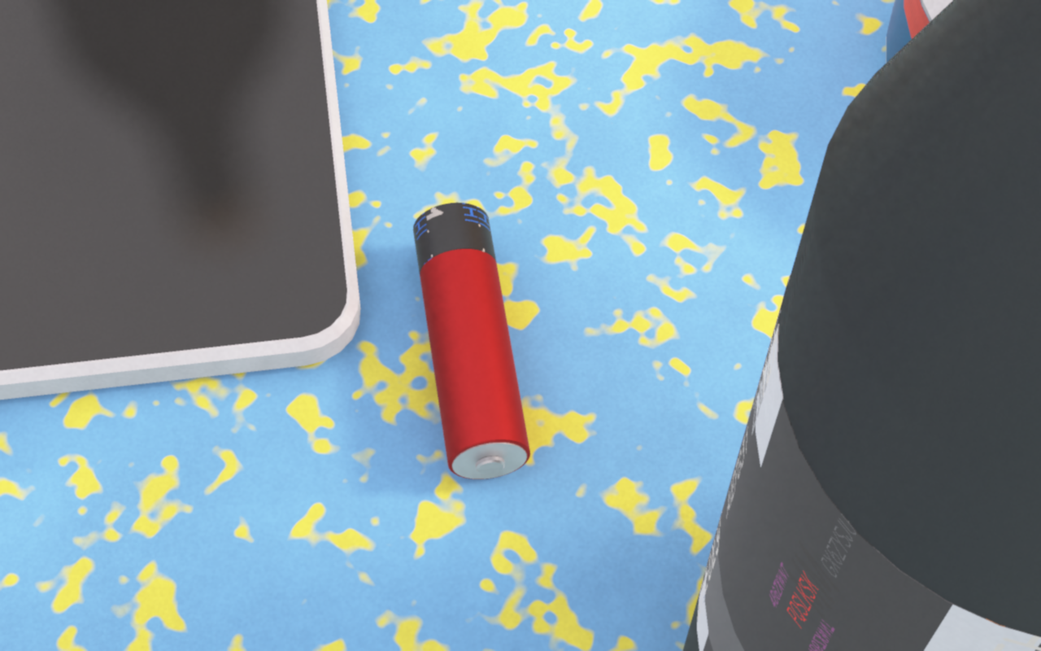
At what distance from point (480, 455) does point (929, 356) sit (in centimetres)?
15.1

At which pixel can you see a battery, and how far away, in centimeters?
[470, 342], 29.2 centimeters

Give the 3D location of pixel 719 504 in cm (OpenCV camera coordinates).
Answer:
(3.5, 3.1, 29.2)

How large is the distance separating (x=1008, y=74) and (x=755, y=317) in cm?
18.4

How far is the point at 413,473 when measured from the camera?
29.4 cm

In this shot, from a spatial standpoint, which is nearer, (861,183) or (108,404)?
(861,183)

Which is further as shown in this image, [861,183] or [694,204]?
[694,204]

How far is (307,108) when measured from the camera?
0.33 m

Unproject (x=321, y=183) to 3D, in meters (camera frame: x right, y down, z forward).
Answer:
(-0.037, -0.027, 0.316)

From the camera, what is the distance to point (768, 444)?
0.589ft

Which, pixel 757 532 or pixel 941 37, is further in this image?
pixel 757 532

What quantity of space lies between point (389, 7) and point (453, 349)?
0.09 metres

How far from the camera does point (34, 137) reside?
0.32 metres

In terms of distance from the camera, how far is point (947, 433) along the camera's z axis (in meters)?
0.14

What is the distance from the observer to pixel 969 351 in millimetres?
137

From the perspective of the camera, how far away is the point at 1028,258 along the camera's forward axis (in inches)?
5.12

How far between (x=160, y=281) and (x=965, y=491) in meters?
0.19

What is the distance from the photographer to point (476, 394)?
28.6 cm
